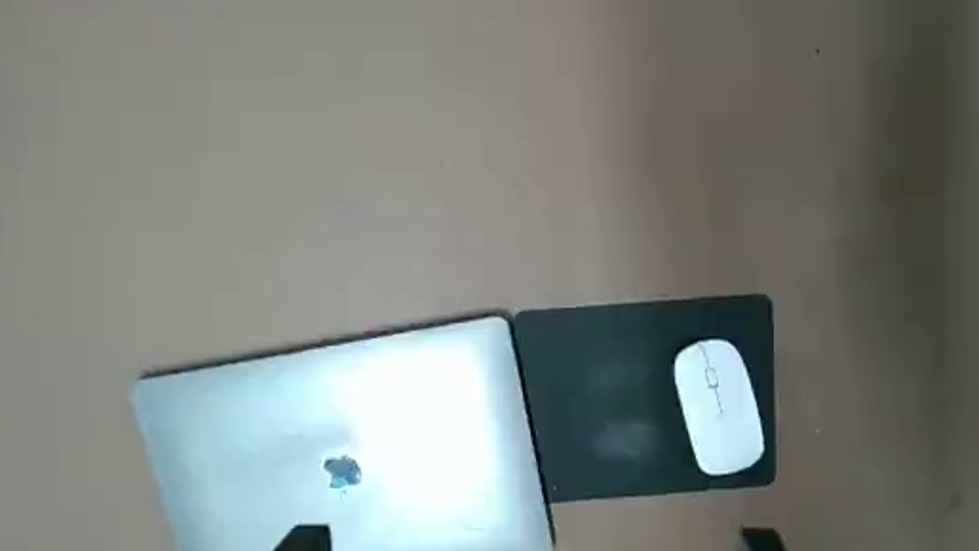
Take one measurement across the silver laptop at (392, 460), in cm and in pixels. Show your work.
Physical span ≈ 30.2 cm
Endpoints: (164, 501), (531, 436)
Span in pixels = √((531 − 164)² + (501 − 436)²) = 373 px
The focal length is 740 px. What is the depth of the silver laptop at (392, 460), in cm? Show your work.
Depth = focal length × physical span / span in pixels = 740 × 30.2 / 373 = 59.9 cm
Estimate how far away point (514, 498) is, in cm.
60.3
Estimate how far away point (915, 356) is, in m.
0.605
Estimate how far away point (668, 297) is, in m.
0.589
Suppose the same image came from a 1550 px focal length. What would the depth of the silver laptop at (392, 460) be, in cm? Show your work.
Depth = focal length × physical span / span in pixels = 1550 × 30.2 / 373 = 125.5 cm
